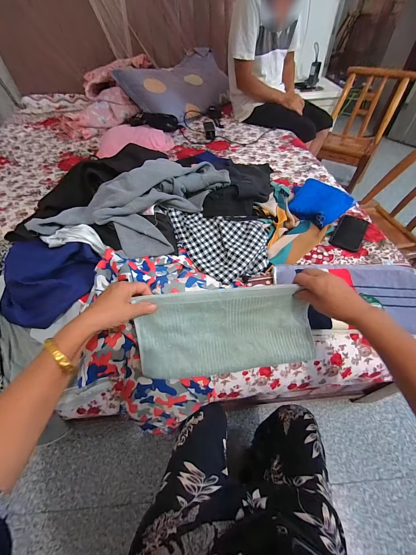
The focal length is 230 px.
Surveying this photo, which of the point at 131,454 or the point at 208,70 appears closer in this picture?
the point at 131,454

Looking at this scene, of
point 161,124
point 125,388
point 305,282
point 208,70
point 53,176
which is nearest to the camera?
point 305,282

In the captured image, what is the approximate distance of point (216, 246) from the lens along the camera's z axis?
0.63m

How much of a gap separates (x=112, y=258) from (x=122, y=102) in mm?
1241

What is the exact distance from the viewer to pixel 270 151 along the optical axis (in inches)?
41.76

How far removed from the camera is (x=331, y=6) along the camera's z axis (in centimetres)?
132.7

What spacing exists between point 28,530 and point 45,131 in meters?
1.73

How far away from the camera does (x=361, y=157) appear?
133.3 cm

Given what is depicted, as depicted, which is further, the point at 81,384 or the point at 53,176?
the point at 53,176

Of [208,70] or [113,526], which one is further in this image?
[208,70]

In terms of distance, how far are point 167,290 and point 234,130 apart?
1.11 metres

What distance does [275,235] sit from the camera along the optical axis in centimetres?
67.9

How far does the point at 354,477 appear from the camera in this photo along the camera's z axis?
709mm

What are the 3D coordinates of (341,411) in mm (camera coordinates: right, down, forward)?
(482, 484, 821)

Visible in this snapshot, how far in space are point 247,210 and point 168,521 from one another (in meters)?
0.71

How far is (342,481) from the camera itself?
0.70m

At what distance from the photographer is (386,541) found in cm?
62.2

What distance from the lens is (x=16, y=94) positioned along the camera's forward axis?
1456 mm

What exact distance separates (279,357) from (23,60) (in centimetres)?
212.3

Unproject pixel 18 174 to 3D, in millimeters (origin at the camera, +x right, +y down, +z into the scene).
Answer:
(-833, -452, 1000)

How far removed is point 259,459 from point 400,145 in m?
2.53

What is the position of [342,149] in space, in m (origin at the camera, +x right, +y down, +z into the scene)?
(0.820, -0.779, 1.382)

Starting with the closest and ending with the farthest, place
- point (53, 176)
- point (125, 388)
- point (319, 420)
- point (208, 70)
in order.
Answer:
point (125, 388) → point (319, 420) → point (53, 176) → point (208, 70)
